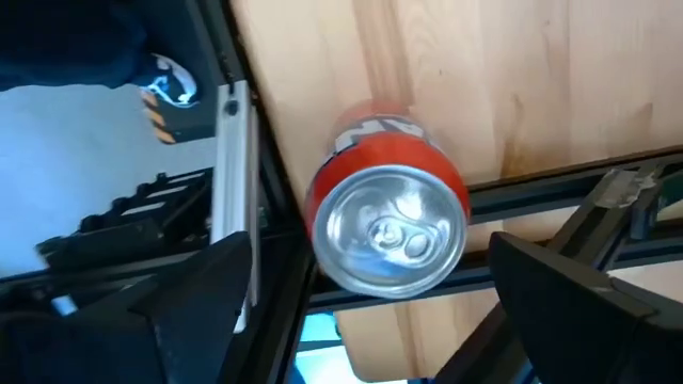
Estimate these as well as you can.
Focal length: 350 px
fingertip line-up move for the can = right 0.5 centimeters, up 1.0 centimeters
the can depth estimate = 12.0 centimeters
